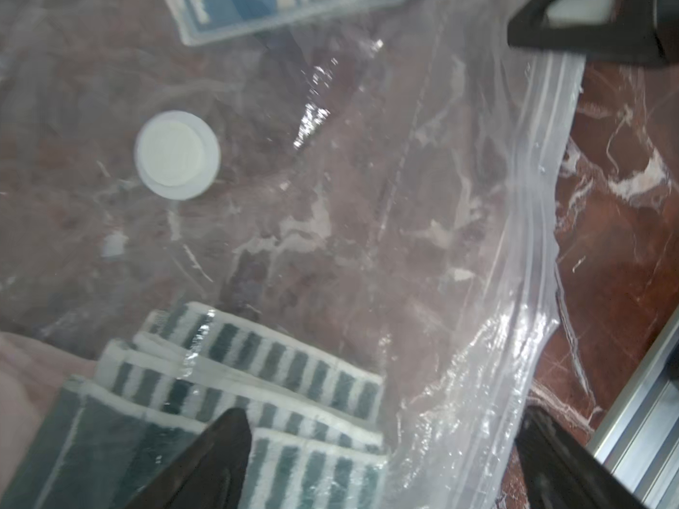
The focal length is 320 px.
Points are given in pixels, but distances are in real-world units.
the point at (20, 275)–the point at (460, 171) distance ... 31.5 cm.
can see the round white valve cap ... YES.
